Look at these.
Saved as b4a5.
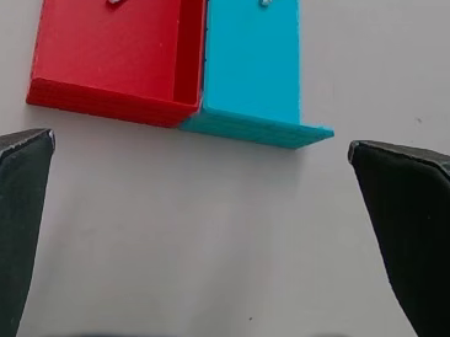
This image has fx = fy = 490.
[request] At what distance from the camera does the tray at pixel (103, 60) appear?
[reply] About 229 millimetres.
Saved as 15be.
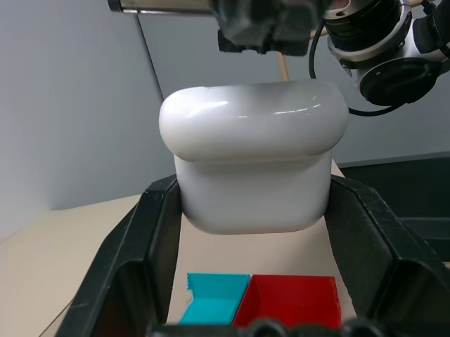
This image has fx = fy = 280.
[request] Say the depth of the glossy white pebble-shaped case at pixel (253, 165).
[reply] About 80 millimetres from the camera.
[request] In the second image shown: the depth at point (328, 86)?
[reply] Roughly 72 millimetres.
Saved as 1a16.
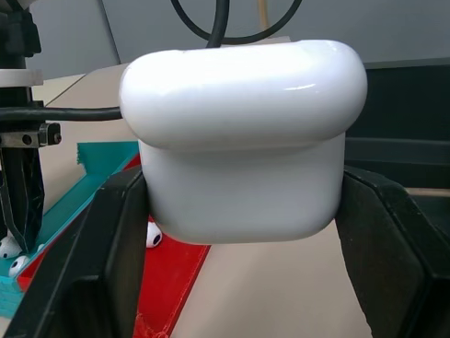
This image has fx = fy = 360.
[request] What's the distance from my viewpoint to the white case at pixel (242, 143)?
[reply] 74 millimetres from the camera.
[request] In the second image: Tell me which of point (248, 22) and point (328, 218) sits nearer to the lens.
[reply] It's point (248, 22).
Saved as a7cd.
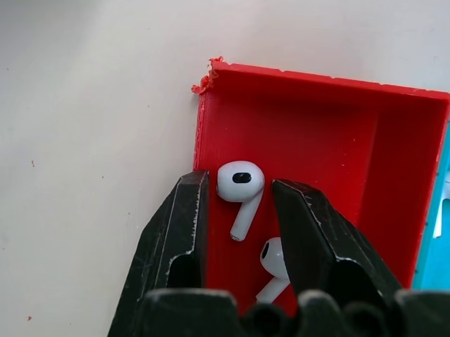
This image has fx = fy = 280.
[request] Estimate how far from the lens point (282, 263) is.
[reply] I'd say 100 millimetres.
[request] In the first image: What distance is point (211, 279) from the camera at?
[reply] Its depth is about 236 millimetres.
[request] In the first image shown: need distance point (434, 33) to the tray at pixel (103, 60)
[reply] They're about 244 millimetres apart.
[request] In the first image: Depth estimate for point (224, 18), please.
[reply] About 265 millimetres.
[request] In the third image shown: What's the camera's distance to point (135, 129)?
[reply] I'd estimate 72 millimetres.
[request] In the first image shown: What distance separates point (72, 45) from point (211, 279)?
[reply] That's roughly 130 millimetres.
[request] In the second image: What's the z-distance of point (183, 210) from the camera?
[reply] I'd say 91 millimetres.
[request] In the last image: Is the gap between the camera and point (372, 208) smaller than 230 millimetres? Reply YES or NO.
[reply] YES
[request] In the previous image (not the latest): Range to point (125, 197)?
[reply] Its depth is about 77 millimetres.
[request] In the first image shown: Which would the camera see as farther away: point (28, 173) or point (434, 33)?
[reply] Point (434, 33).
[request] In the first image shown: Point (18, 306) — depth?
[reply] Approximately 79 millimetres.
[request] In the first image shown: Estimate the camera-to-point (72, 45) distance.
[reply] Roughly 223 millimetres.
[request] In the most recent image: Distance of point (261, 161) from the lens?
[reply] 107 millimetres from the camera.
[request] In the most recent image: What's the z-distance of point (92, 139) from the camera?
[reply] Around 104 millimetres.
